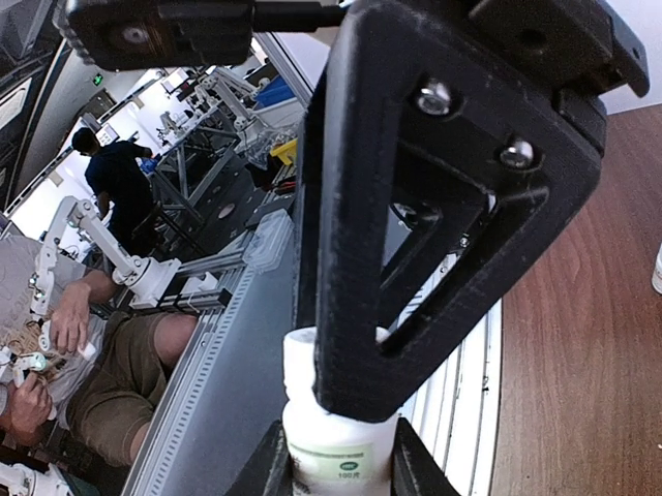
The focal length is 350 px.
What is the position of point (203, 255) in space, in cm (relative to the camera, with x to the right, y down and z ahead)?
(-111.8, 8.8, 282.2)

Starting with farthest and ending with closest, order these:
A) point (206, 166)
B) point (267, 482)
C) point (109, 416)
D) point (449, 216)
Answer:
point (206, 166) > point (109, 416) > point (449, 216) > point (267, 482)

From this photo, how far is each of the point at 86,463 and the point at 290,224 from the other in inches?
104.76

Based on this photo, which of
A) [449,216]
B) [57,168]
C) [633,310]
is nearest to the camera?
[449,216]

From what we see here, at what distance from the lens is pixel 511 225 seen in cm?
6.4

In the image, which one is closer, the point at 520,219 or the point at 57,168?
the point at 520,219

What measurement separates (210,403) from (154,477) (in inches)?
6.91

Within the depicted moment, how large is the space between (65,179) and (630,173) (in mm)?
3435

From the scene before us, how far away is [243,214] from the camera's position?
9.654 ft

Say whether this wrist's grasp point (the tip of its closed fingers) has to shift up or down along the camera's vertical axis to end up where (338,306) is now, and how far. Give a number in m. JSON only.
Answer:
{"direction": "up", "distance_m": 0.044}

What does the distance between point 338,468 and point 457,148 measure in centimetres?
7.1

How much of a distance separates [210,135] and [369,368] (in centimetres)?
428.4

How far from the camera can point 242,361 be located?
20.89 inches

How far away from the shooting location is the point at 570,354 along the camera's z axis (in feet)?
0.915

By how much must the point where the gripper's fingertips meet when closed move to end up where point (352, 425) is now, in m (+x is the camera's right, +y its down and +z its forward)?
(0.002, -0.017, -0.025)

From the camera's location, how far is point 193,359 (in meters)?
0.607

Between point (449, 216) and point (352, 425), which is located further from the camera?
point (449, 216)

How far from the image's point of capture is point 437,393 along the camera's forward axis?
33.4cm

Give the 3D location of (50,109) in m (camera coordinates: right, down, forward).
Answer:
(-3.769, -1.800, 3.315)

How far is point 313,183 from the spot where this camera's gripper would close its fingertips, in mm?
73

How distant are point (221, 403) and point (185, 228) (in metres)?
3.167

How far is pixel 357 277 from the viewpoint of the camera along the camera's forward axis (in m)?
0.059

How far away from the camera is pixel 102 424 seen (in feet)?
2.044

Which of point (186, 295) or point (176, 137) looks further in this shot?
point (176, 137)

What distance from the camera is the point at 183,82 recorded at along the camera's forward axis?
3.412 metres

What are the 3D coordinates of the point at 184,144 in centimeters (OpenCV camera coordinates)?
(-164.2, -109.9, 347.0)

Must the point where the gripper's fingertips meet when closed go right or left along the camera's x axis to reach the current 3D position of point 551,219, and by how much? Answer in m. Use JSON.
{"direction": "right", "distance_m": 0.042}
